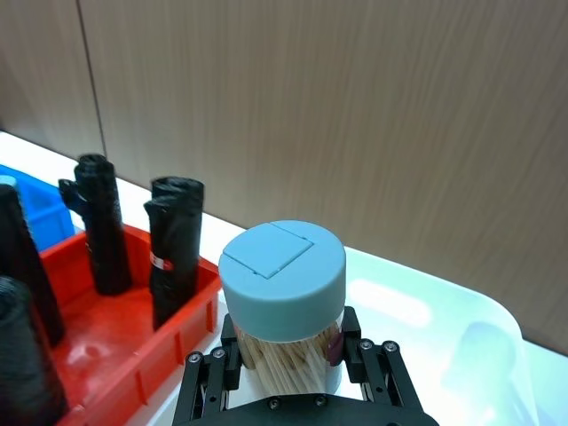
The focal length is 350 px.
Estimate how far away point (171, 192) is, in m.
0.301
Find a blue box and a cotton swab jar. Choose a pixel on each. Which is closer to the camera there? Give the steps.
Blue box: at (48, 216), depth ~ 42.3 cm
Cotton swab jar: at (282, 268), depth ~ 11.9 cm
Compare the depths: 11.9 < 42.3
Closer: cotton swab jar
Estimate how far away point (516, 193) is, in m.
0.345
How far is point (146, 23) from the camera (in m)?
0.472
